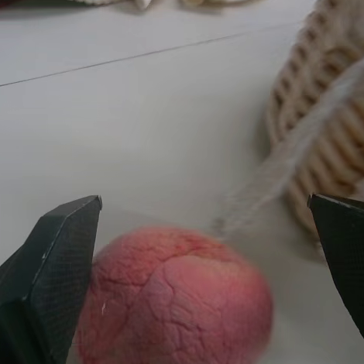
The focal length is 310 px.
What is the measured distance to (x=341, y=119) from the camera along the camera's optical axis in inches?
4.52

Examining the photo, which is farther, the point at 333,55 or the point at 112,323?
the point at 333,55

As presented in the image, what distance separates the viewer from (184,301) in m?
0.079

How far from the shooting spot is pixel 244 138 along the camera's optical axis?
18.9 cm

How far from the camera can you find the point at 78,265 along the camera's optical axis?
0.251 feet

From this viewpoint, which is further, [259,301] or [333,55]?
[333,55]

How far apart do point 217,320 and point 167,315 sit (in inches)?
0.50

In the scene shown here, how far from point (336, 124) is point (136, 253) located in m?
0.088

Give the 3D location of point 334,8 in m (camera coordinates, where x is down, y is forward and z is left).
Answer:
(-0.069, 0.123, -0.061)

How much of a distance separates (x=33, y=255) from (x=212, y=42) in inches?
9.45

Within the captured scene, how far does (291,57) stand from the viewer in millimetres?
157

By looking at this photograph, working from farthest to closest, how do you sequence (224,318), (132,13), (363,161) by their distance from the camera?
(132,13) → (363,161) → (224,318)

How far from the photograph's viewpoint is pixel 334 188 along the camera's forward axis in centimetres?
12.6

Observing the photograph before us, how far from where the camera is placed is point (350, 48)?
0.115 m

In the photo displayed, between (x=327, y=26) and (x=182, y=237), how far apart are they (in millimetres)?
106

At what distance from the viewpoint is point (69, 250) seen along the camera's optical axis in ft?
0.235

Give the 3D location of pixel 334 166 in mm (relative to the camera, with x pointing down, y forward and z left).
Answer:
(-6, 123, -60)

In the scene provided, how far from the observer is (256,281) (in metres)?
0.092

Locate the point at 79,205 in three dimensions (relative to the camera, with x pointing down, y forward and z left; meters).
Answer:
(0.007, 0.083, 0.028)

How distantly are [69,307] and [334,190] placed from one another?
0.108 m

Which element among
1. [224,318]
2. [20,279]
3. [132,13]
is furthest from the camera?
[132,13]
